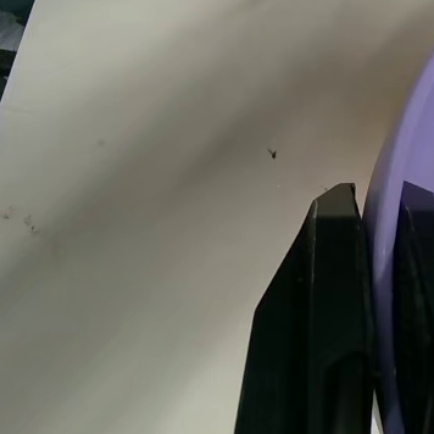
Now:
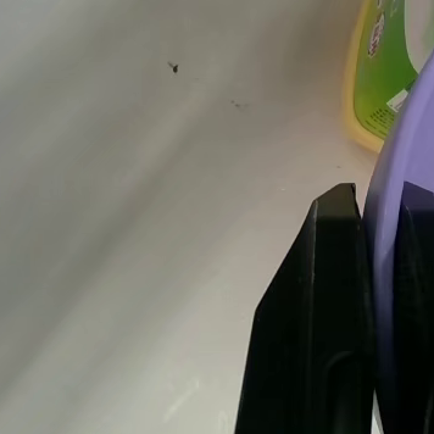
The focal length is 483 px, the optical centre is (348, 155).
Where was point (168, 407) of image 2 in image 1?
out of view
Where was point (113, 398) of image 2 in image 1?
out of view
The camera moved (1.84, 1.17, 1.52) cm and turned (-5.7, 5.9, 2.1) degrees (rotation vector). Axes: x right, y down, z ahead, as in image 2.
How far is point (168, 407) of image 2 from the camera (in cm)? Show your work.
Match in image 1: out of view, so can't triangulate
Depth by eye ~ 20.8 cm
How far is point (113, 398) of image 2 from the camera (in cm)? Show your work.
Match in image 1: out of view, so can't triangulate
Depth by eye ~ 20.1 cm
